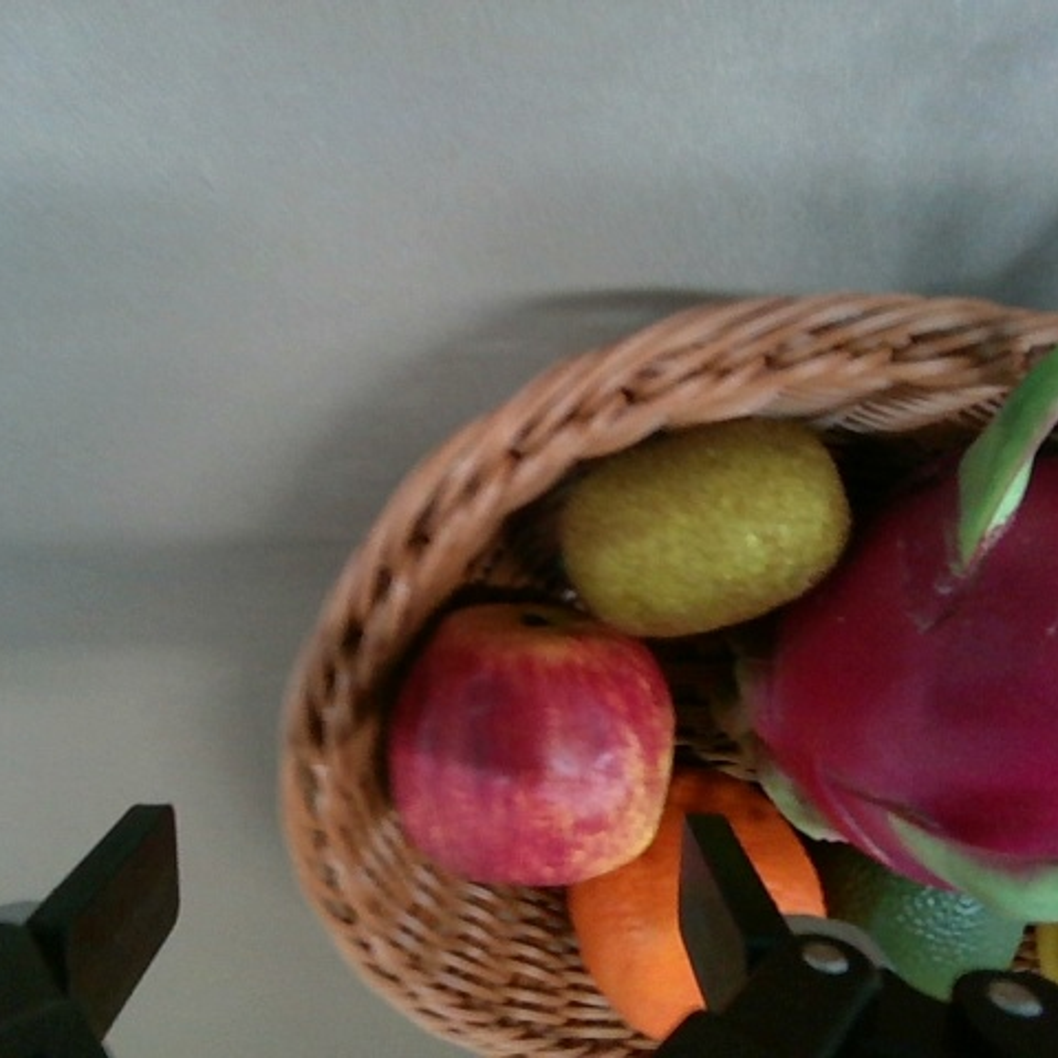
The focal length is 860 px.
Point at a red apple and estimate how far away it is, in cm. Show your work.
Position in the image: (532, 721)
Edges: (388, 736), (670, 753)
Size in the image = √((670 − 388)² + (753 − 736)²) = 283 px
Actual size ≈ 6.7 cm
Distance = focal length × actual size / size in the image = 860 × 6.7 / 283 = 20.4 cm
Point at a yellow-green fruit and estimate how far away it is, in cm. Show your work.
Position in the image: (693, 530)
Edges: (564, 563), (842, 493)
Size in the image = √((842 − 564)² + (563 − 493)²) = 287 px
Actual size ≈ 6.3 cm
Distance = focal length × actual size / size in the image = 860 × 6.3 / 287 = 18.9 cm
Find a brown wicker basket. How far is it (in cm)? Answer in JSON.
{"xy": [895, 373], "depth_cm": 17.5}
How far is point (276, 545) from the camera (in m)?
0.251
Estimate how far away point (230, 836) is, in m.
0.293
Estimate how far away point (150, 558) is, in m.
0.251
